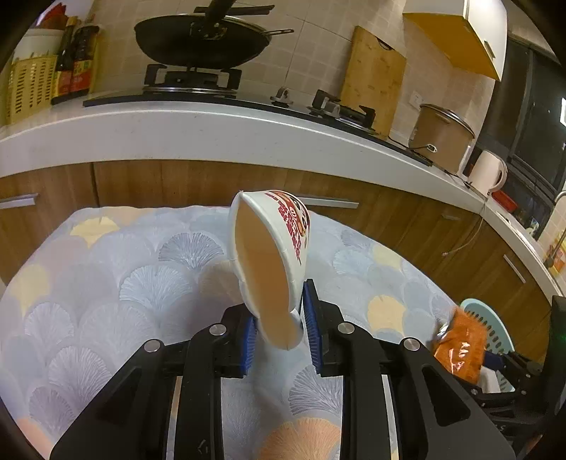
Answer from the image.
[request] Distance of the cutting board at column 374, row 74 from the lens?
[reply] 66 cm or so.
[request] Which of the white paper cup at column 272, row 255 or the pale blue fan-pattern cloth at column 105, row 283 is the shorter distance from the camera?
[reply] The white paper cup is in front.
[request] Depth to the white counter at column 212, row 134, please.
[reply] Maybe 19 cm.
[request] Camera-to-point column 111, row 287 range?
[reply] The camera is 12 cm from point column 111, row 287.
